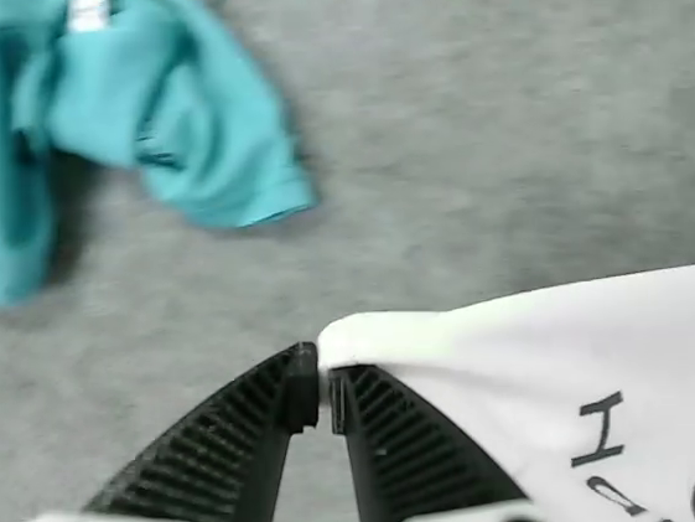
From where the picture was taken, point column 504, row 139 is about 23 cm away.
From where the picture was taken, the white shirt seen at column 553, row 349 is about 14 cm away.
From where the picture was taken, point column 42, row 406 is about 26 cm away.
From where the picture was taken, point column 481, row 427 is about 14 cm away.
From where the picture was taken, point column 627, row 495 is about 15 cm away.
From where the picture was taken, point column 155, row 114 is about 22 cm away.
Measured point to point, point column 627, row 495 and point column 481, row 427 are 4 cm apart.
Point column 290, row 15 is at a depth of 24 cm.
